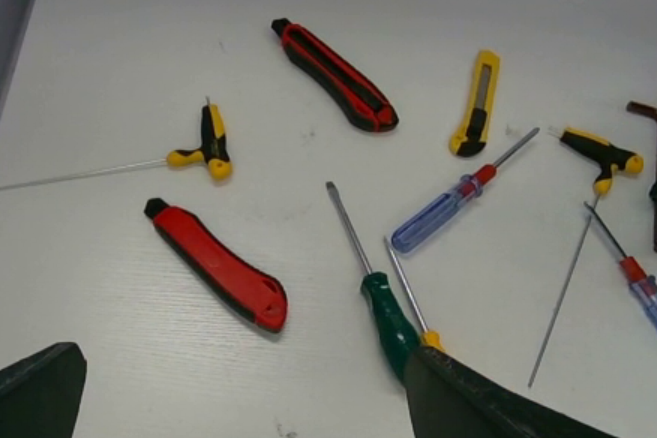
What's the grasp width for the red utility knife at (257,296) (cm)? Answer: 3.1 cm
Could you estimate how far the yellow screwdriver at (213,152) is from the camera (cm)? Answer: 51.2 cm
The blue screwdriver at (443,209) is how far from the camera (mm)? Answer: 506 mm
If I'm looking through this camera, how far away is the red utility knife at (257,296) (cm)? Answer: 46.2 cm
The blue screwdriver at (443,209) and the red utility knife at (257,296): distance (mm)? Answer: 182 mm
